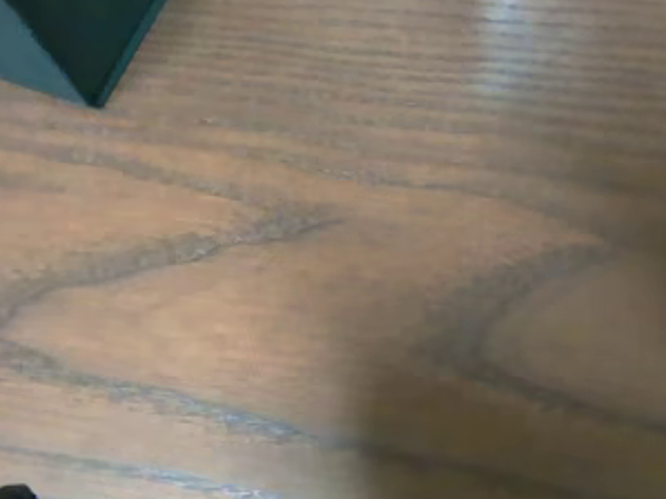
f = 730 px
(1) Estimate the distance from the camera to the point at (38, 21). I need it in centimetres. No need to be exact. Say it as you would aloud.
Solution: Twenty-one centimetres
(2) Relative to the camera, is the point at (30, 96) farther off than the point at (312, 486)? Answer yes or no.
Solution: Yes
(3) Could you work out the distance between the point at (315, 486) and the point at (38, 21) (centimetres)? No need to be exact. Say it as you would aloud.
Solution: Fifteen centimetres
